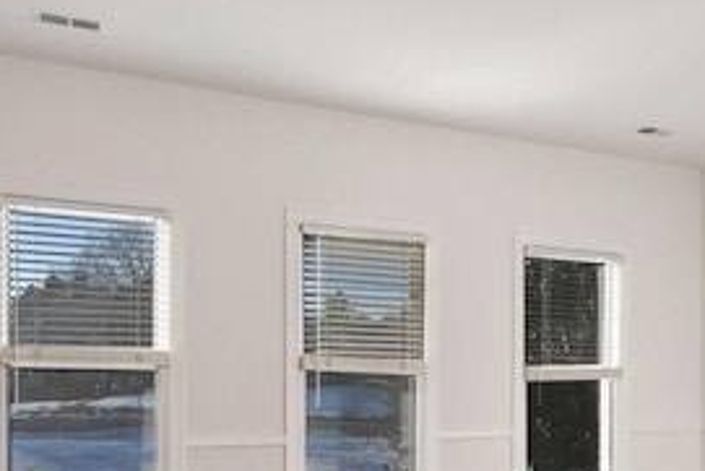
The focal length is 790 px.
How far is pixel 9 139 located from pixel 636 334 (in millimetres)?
4481

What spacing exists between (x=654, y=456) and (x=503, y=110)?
284 cm

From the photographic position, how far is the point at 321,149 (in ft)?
15.9

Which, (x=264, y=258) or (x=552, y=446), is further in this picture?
(x=552, y=446)

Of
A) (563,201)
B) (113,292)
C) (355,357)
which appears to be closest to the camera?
(113,292)

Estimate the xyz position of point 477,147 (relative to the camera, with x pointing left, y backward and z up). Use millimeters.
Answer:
(-781, -5476, 542)

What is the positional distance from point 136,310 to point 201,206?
0.69 meters

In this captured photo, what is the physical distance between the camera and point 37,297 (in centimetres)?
383

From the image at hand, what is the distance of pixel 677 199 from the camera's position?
6.36 metres

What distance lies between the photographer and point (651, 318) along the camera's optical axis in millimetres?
6094

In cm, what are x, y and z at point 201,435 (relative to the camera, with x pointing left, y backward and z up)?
(83, -414, -109)

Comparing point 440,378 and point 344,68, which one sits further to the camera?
point 440,378

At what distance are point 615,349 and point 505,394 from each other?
1090 mm

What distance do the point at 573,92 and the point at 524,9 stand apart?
1.17 metres

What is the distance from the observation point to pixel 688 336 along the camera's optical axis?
6.26 m

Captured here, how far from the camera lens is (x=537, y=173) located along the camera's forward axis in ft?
18.8

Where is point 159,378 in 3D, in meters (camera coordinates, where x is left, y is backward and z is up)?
(1.03, -4.08, -0.77)

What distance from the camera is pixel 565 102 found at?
16.2ft

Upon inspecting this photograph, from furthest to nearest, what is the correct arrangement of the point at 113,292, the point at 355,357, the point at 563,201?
the point at 563,201 → the point at 355,357 → the point at 113,292

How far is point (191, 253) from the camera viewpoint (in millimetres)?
4256

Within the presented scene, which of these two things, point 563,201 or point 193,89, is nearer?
point 193,89

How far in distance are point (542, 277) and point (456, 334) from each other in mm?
885

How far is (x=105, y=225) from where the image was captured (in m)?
4.08
